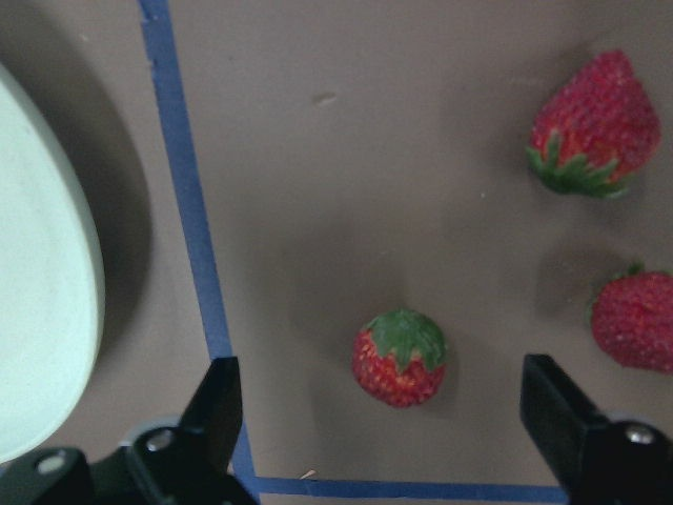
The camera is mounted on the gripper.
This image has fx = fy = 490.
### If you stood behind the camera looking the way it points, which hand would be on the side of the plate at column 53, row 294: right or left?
left

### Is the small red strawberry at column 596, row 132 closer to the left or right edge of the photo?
right

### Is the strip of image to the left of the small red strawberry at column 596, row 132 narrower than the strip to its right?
no

